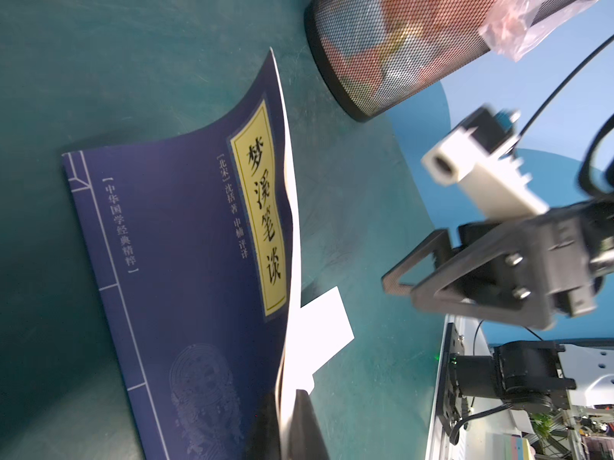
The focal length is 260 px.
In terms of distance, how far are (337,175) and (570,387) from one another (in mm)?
404

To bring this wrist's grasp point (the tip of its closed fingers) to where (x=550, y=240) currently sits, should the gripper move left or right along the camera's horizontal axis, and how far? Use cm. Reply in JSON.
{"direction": "right", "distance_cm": 15.3}

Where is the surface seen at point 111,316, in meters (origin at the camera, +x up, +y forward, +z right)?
(-0.040, 0.121, -0.098)

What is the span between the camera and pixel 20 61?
119mm

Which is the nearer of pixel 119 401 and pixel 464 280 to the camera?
pixel 119 401

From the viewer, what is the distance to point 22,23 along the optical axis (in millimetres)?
123

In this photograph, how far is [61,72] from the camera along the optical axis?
0.13m

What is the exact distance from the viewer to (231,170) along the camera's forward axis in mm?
135

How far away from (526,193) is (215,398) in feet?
0.78

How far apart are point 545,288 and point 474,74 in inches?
18.65

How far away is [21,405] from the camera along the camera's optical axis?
0.09 m

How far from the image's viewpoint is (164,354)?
0.410ft

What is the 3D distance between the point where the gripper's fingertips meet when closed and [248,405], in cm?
4.3

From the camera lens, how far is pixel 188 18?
0.672 ft

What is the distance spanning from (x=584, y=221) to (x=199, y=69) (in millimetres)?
282

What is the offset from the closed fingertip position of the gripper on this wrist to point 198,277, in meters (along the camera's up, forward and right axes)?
(0.029, 0.041, -0.052)

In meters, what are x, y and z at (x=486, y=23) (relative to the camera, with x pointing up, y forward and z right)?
(0.200, 0.286, 0.183)

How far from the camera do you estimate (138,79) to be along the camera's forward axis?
0.16m

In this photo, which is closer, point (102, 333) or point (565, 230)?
point (102, 333)

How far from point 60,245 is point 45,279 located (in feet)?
0.05

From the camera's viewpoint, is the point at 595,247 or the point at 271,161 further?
the point at 595,247

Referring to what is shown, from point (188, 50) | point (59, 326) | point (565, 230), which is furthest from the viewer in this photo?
point (188, 50)

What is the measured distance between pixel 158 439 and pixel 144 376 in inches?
1.15

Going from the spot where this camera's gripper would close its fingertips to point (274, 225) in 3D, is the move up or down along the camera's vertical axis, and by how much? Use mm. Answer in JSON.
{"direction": "up", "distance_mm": 55}

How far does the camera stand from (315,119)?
1.046ft

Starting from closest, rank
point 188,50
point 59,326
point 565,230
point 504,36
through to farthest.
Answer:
1. point 59,326
2. point 565,230
3. point 188,50
4. point 504,36

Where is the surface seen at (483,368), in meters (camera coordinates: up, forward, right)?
(-0.209, 0.428, 0.281)
